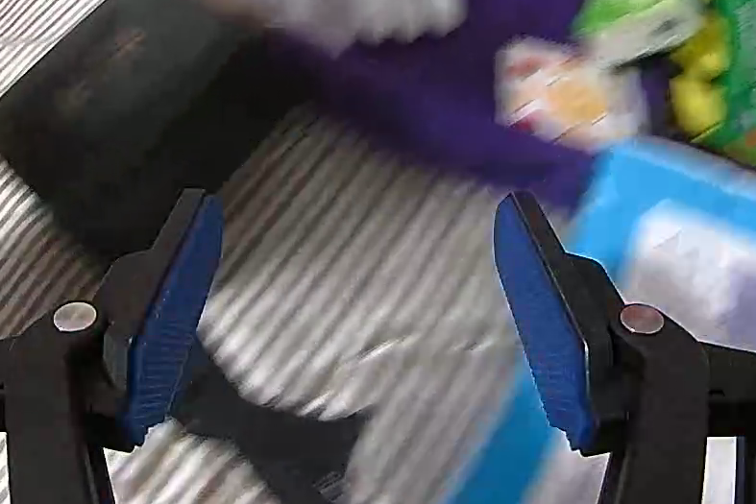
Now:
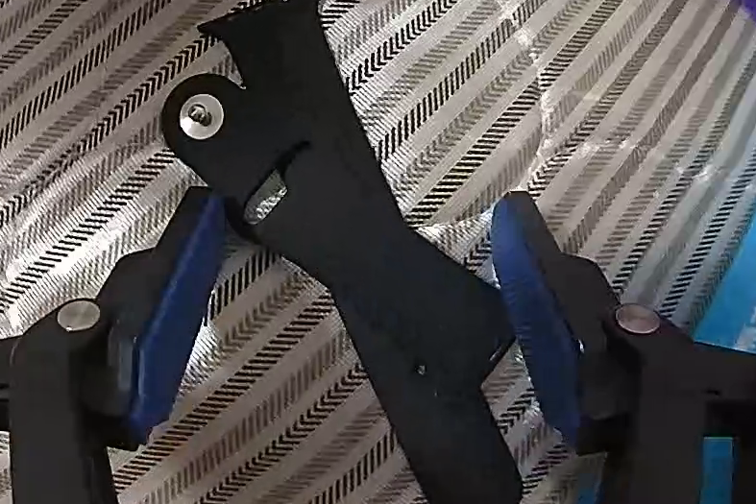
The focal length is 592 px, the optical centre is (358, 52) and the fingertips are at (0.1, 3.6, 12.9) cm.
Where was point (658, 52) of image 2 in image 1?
[435, 265]
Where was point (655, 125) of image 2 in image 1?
[435, 320]
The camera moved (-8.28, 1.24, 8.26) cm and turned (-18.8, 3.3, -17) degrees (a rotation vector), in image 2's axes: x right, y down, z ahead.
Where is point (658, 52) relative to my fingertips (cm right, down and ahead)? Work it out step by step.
Same point in image 1: (435, 265)
Lens distortion: too large to triangulate
Estimated depth ≈ 15.2 cm
Right of the camera ≈ 8.5 cm
Down from the camera ≈ 0.0 cm
Offset = (right, down, depth) - fingertips = (8.5, 0.0, 15.2) - (0.1, 3.6, 12.9) = (8.4, -3.6, 2.3) cm
If I closed now, would that point be between the fingertips? no
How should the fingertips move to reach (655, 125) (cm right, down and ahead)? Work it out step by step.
Same point in image 1: (435, 320)
Lens distortion: too large to triangulate
Estimated depth ≈ 14.2 cm
Right of the camera ≈ 7.9 cm
Down from the camera ≈ 1.9 cm
Offset = (right, down, depth) - fingertips = (7.9, 1.9, 14.2) - (0.1, 3.6, 12.9) = (7.8, -1.7, 1.3) cm
If I closed now, would that point be between the fingertips? no
